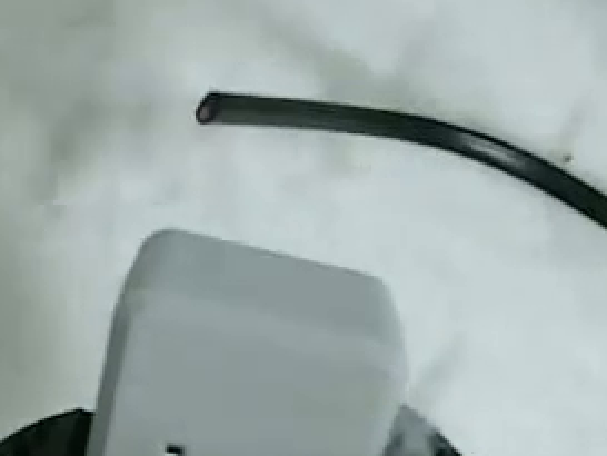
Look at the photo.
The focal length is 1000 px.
Euclidean distance the spot at pixel x=259, y=343 to the white outlet socket at x=219, y=423 (inches) ... 0.4
true distance the spot at pixel x=367, y=394 to the spot at pixel x=67, y=292 (inches) ... 4.0
the white outlet socket at x=219, y=423 observed depth (inches) ... 4.3
depth of the spot at pixel x=259, y=343 (inches) ... 4.2
the spot at pixel x=34, y=52 observed depth (inches) ... 7.1
depth at the spot at pixel x=214, y=56 (inches) ... 7.2
camera proximity the spot at pixel x=403, y=172 vs the spot at pixel x=367, y=394 ... spot at pixel x=367, y=394
distance from camera to the spot at pixel x=428, y=377 (inches) ... 7.9
